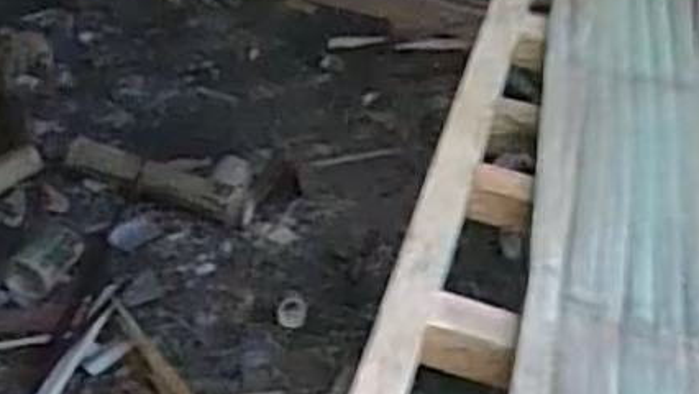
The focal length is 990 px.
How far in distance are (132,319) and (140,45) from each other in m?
0.87

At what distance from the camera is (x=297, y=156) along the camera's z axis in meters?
2.22

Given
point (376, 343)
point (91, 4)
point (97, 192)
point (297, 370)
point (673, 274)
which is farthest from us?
point (91, 4)

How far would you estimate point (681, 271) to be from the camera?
0.86m

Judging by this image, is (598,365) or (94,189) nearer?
(598,365)

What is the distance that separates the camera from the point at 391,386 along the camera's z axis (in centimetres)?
71.6

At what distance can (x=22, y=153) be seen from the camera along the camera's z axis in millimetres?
1989

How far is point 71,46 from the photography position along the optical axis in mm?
2355

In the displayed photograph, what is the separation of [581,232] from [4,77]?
1.62 meters

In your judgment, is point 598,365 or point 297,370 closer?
point 598,365

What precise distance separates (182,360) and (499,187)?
951 millimetres

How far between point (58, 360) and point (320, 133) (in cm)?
89.8

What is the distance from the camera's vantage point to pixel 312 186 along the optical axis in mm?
2152

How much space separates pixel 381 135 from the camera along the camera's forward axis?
7.652ft

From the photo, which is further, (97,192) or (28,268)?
(97,192)

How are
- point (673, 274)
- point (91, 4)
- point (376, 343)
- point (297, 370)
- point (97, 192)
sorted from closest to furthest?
point (376, 343) < point (673, 274) < point (297, 370) < point (97, 192) < point (91, 4)

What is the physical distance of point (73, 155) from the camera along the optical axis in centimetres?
199.9

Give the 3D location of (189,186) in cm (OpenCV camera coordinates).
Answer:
(-33.3, -2.2, 202.2)

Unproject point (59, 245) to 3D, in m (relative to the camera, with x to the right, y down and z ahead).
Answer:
(-0.533, 0.089, 1.770)

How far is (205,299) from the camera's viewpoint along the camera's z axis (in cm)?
183.2

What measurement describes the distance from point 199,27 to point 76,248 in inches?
34.11

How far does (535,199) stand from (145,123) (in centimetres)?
141.6

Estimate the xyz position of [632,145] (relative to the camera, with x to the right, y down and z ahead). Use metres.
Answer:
(0.281, -0.052, 1.019)
